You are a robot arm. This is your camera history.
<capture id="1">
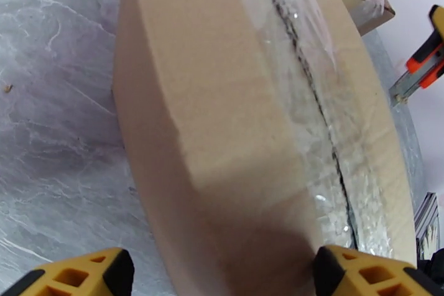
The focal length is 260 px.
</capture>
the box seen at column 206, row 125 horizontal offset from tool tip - 0.8 cm left
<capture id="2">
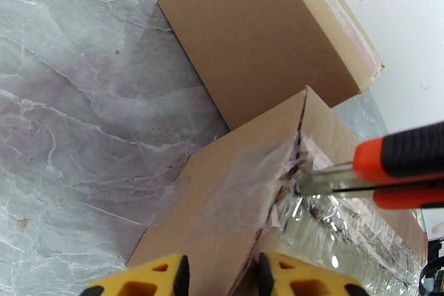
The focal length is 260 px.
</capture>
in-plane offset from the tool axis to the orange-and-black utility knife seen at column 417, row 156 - 4.6 cm right, then 5.5 cm up
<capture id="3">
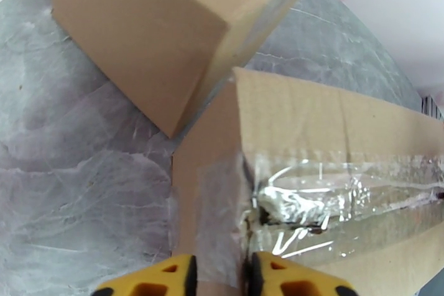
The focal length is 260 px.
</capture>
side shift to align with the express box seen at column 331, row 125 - 5.4 cm right
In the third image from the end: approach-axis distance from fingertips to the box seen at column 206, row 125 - 2.0 cm
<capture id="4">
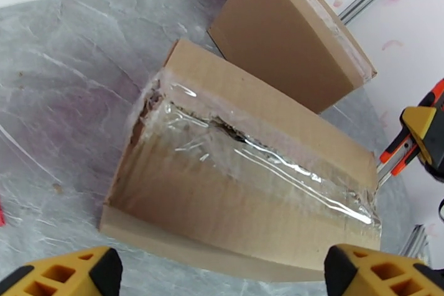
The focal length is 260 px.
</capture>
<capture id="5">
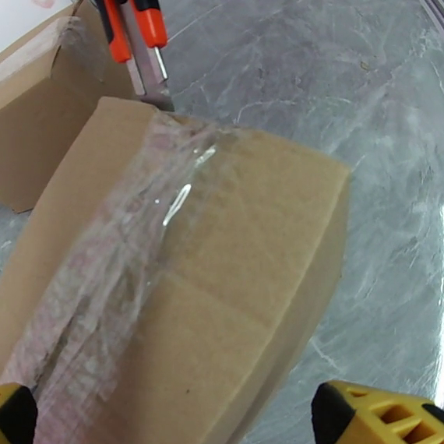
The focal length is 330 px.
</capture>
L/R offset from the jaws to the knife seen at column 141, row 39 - 1.9 cm left
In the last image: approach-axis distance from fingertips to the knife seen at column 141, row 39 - 10.6 cm
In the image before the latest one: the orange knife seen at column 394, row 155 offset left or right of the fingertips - 18.1 cm right
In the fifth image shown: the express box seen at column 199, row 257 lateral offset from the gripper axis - 0.6 cm right
